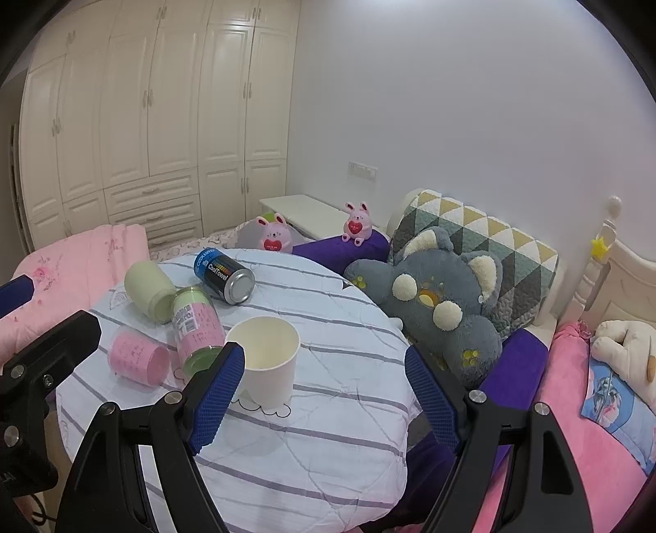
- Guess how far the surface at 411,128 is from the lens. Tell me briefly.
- Somewhere near 39.5 inches.
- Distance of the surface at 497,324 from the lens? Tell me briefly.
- 26.2 inches, roughly.
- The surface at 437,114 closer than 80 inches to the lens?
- yes
